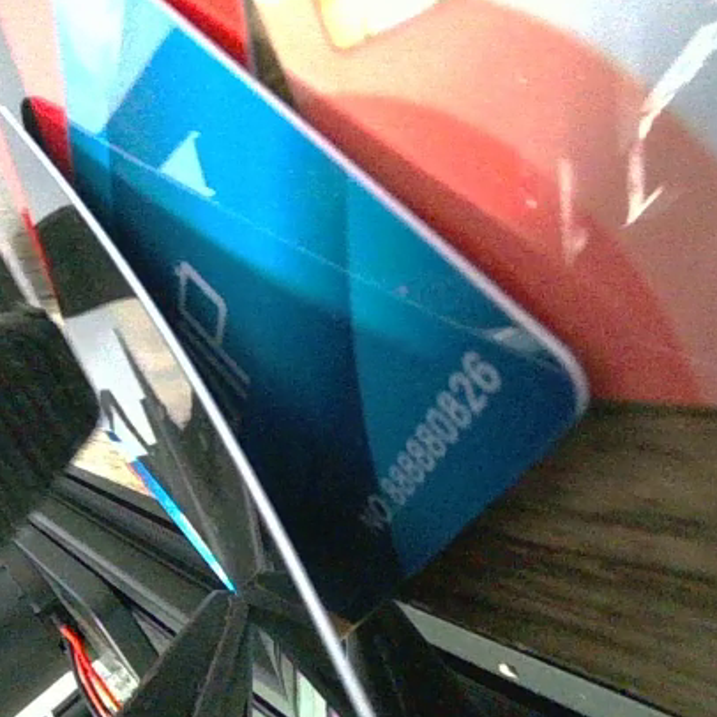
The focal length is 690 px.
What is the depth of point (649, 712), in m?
0.083
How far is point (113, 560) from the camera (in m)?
0.210
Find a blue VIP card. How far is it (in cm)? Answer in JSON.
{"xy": [385, 389], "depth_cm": 5.1}
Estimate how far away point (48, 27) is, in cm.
6.1
